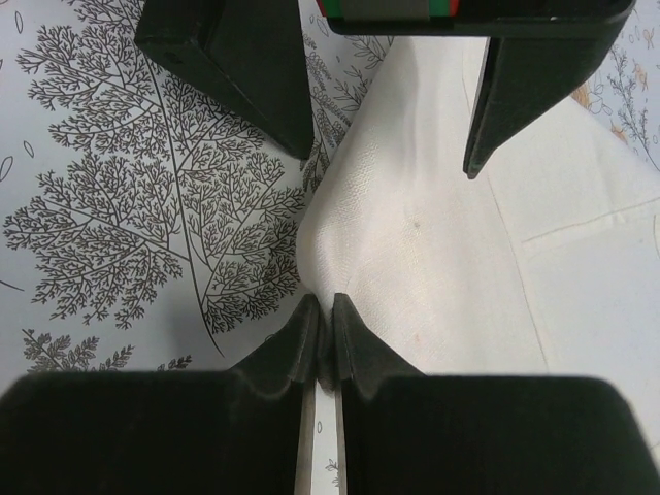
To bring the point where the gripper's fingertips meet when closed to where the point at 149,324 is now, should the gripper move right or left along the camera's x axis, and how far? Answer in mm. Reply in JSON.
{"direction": "left", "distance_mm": 66}

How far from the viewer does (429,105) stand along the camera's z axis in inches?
8.34

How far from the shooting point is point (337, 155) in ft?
0.610

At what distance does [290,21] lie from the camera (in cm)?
14.5

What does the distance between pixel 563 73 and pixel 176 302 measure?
0.141m

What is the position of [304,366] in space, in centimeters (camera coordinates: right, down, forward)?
(-0.5, 2.4, 8.4)

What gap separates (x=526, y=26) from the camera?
0.256ft

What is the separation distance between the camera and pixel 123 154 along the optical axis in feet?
0.496

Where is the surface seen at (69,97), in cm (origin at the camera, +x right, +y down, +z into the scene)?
(-9.5, -5.6, 14.5)

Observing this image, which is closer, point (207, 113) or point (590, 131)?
point (207, 113)

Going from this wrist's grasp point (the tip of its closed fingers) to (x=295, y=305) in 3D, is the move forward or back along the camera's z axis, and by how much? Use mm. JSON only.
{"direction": "forward", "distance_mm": 24}

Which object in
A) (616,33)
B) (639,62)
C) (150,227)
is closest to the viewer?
(616,33)

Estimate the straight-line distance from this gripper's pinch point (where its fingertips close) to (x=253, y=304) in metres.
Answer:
0.035

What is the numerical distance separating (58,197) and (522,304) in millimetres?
228

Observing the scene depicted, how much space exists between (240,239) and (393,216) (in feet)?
0.243

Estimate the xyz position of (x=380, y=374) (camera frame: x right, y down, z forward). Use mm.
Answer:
(9, 23, 77)

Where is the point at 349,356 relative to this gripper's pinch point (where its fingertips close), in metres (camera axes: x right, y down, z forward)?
(0.005, 0.004, -0.061)

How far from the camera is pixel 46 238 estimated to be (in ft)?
0.454

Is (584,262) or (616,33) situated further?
(584,262)

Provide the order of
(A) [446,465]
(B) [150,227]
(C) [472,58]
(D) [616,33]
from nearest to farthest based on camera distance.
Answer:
(A) [446,465] → (D) [616,33] → (B) [150,227] → (C) [472,58]

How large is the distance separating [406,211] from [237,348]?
0.102 meters

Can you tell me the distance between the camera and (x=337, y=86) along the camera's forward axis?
0.633 ft

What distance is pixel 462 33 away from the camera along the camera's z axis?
0.084 m

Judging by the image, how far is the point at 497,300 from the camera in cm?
22.2

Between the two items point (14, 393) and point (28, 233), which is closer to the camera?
point (14, 393)

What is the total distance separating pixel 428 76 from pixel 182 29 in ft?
0.471
